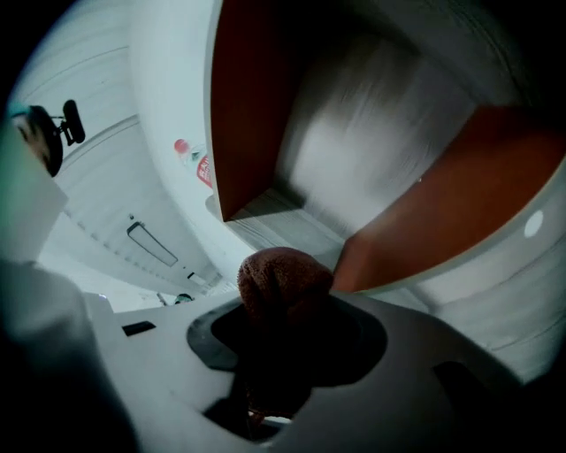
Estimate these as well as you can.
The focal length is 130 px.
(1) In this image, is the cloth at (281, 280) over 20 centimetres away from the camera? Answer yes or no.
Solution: no
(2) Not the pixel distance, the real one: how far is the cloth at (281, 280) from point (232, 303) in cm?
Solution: 3.6 centimetres
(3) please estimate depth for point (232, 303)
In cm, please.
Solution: 7.4 centimetres
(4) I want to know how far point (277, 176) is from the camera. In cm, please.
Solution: 26.2 centimetres
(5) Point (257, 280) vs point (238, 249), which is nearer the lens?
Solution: point (257, 280)
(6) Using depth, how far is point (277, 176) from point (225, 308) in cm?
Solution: 24.3 centimetres
